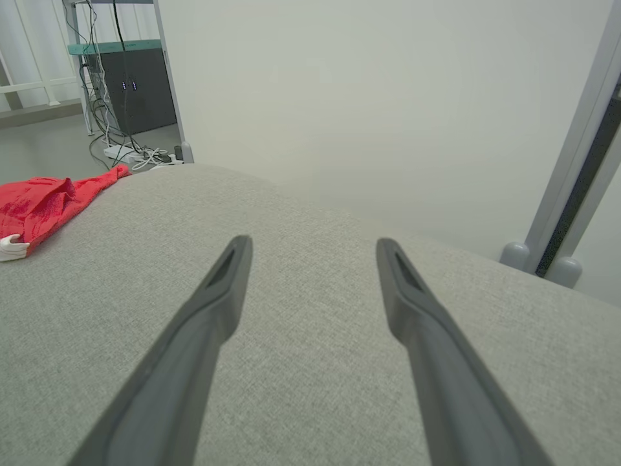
- Is the spot at (115, 61) or is the garment the farther one from the camera? Reply in plain English. Write "absent" for anything that's not in the picture.
- Of the two, the spot at (115, 61) and the garment, the farther is the spot at (115, 61).
